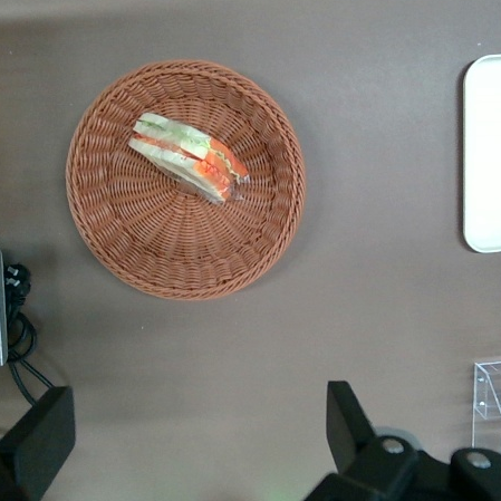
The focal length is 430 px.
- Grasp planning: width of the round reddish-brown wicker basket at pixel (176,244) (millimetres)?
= 292
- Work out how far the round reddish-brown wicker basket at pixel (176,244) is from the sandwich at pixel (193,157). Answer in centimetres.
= 16.9
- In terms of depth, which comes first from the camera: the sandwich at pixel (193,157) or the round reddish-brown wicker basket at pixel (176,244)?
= sandwich
